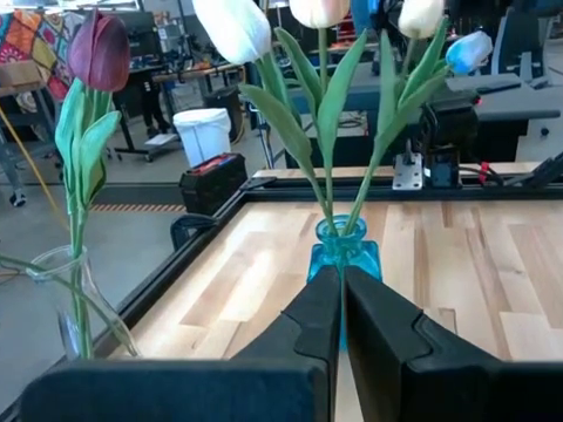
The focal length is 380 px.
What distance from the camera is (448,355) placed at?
0.186 feet

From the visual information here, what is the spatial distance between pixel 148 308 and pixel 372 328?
1.484 ft

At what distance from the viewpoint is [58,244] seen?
8.882 feet

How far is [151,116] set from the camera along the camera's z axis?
15.362ft

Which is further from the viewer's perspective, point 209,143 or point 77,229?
point 209,143

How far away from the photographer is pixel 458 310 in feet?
1.282

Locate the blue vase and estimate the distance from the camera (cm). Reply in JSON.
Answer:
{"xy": [341, 251], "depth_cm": 32.7}

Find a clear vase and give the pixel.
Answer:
(75,307)

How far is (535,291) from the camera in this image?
0.397 m

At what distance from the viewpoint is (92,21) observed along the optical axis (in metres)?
0.233

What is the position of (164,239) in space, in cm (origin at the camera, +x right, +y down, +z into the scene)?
(-75.1, 18.7, 250.7)

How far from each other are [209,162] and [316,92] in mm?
2502

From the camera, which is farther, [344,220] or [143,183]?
[143,183]

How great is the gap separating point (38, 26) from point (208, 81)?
6.527ft

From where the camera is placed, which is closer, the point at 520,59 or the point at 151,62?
the point at 520,59

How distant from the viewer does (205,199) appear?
2389mm

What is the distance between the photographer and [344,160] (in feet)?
3.959

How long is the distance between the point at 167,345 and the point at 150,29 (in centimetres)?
448.3

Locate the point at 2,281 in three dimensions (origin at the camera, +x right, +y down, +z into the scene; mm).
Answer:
(-1649, 422, 2340)
